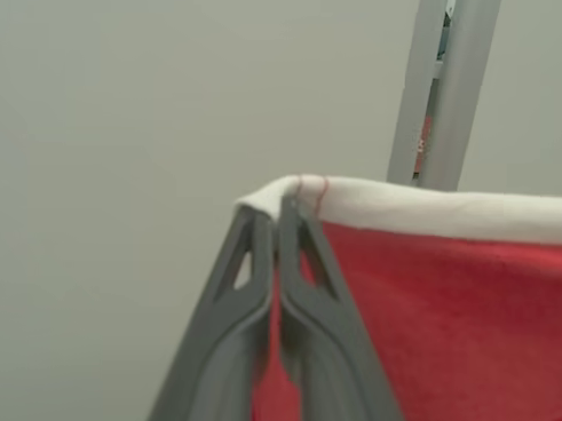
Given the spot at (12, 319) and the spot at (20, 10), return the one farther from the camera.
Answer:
The farther one is the spot at (12, 319).
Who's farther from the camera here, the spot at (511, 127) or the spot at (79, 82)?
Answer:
The spot at (511, 127) is the more distant one.
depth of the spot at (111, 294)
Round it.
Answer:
Its depth is about 48 centimetres.
